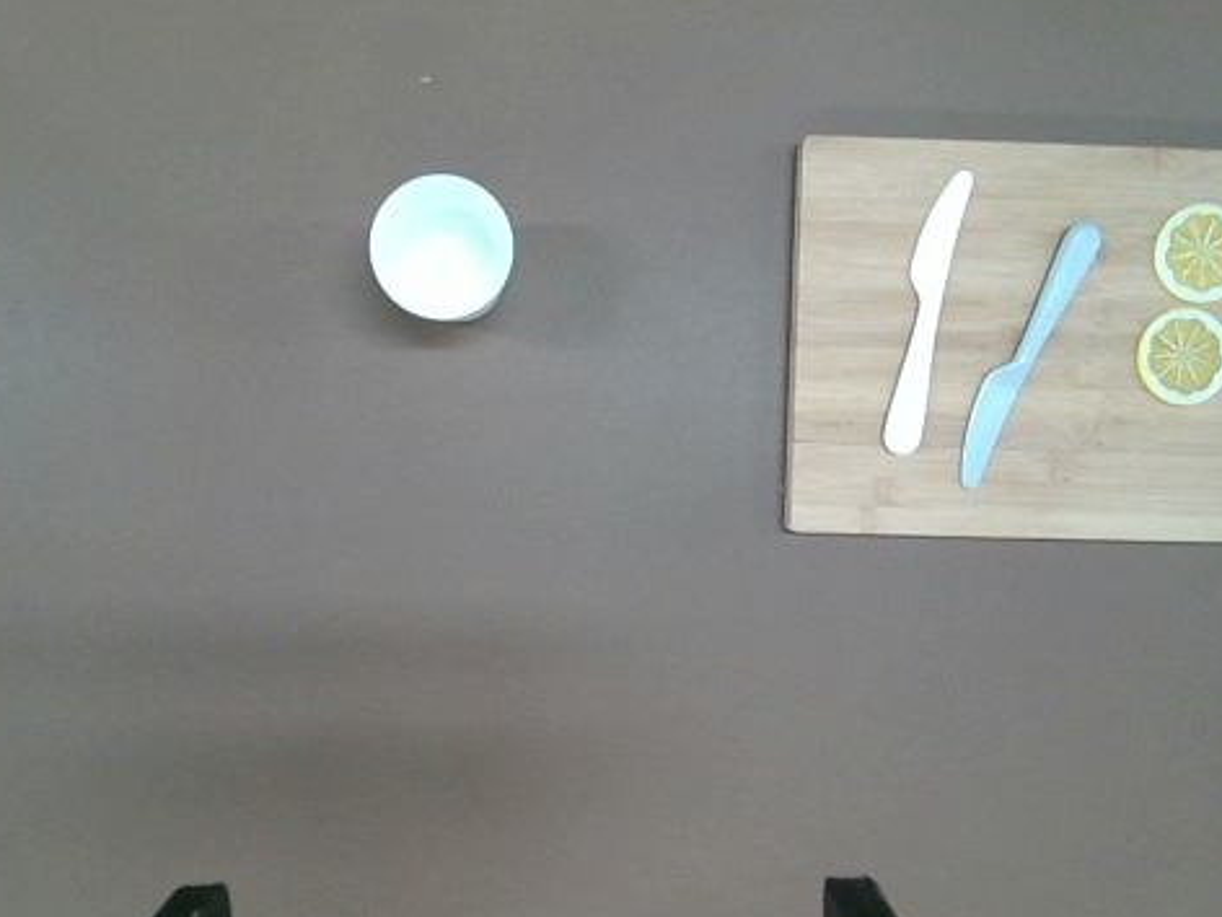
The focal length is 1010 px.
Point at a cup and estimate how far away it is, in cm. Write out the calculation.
Position in the image: (441, 237)
Edges: (441, 174), (441, 319)
Apparent size = 319 - 174 = 145 px
Real size: about 7.7 cm
Depth = focal length * real size / apparent size = 1010 * 7.7 / 145 = 53.6 cm
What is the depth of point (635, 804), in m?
0.636
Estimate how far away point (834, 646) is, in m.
0.631
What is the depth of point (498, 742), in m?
0.631
